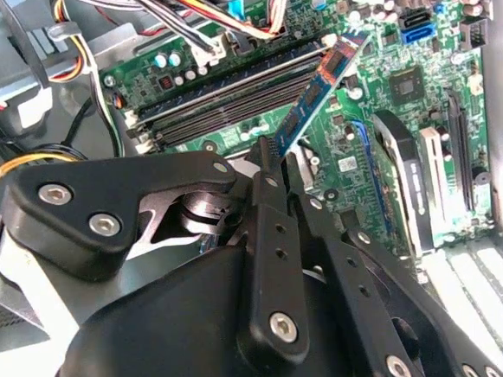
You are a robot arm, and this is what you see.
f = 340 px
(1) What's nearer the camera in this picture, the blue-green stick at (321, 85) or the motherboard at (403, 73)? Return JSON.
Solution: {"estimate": "blue-green stick"}
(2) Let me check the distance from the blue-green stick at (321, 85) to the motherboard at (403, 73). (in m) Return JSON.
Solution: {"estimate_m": 0.108}
